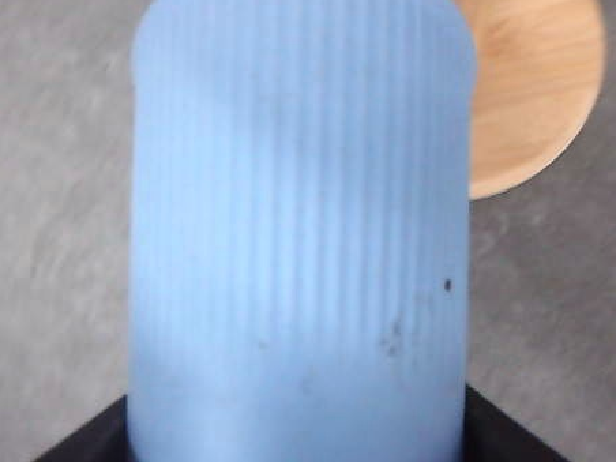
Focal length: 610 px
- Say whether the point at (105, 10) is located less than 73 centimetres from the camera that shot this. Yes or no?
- yes
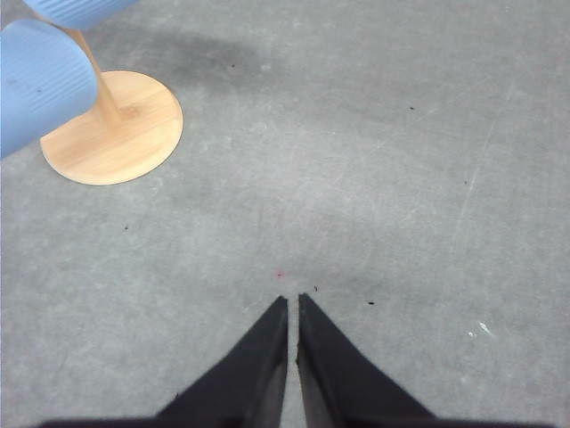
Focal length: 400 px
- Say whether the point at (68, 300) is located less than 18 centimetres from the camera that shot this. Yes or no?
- no
